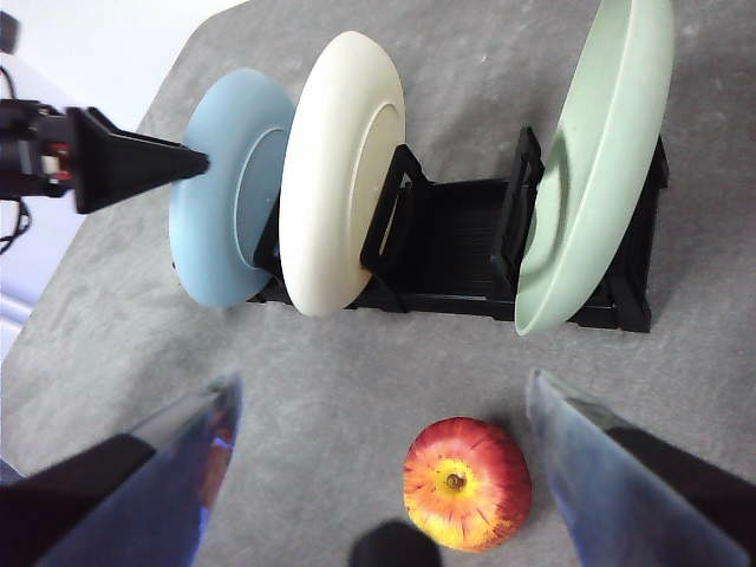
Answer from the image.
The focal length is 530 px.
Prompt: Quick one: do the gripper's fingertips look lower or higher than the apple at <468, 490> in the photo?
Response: higher

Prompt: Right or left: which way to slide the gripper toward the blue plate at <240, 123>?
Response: left

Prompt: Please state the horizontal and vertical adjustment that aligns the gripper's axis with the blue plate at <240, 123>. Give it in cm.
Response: left: 11.1 and up: 3.8

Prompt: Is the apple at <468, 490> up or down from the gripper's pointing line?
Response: down

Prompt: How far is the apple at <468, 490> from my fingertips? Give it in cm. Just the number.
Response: 17.7

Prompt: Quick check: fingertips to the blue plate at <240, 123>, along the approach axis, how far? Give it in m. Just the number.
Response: 0.307

